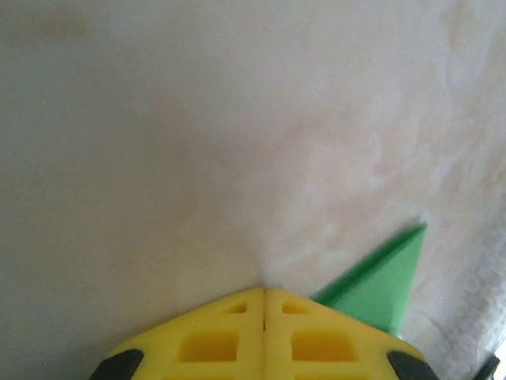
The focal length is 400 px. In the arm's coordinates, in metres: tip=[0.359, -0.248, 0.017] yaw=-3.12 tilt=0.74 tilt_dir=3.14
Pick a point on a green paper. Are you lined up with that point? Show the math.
Green paper: at (373, 291)
Going straight down, the gripper lands at: (258, 304)
Offset right in the image ≈ 0.048 m
Offset up in the image ≈ -0.025 m, after correcting for the viewing angle (in raw pixels, the point is above the landing spot)
Image right, in the arm's axes = (cos(yaw), sin(yaw)) = (cos(-3.12), sin(-3.12)) = (-1.000, -0.022)
Image up, in the arm's axes = (-sin(yaw), cos(yaw)) = (0.022, -1.000)
Move = offset right × image right + offset up × image up = 0.048 × (-1.000, -0.022) + (-0.025) × (0.022, -1.000) = (-0.049, 0.024) m
New position = tip + move = (0.359, -0.248) + (-0.049, 0.024) = (0.310, -0.224) m
Distance to move = √((-0.049)² + 0.024²) = 0.055 m
Lined up (within 0.02 m)? 0.055 ≥ 0.02, so no
